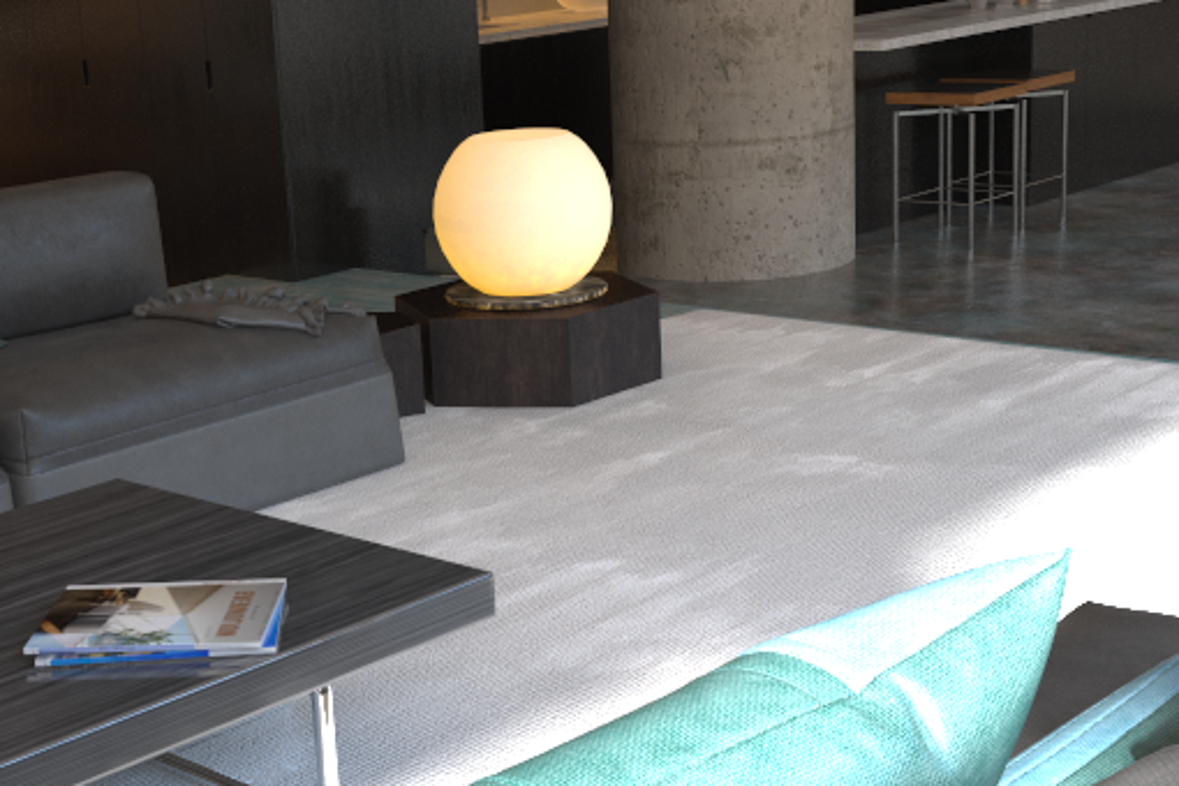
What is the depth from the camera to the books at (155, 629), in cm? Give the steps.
Opposite edges: (34, 632), (282, 617)
True size across the line of sight: about 34.2 cm
Size in the image = sqrt((282 - 34)^2 + (632 - 617)^2) = 248 px
Focal length: about 2050 px
Depth = focal length * true size / size in the image = 2050 * 34.2 / 248 = 282.7 cm
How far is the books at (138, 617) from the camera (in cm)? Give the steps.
Opposite edges: (40, 624), (282, 616)
True size across the line of sight: about 33.3 cm
Size in the image = sqrt((282 - 40)^2 + (624 - 616)^2) = 242 px
Depth = focal length * true size / size in the image = 2050 * 33.3 / 242 = 282.1 cm
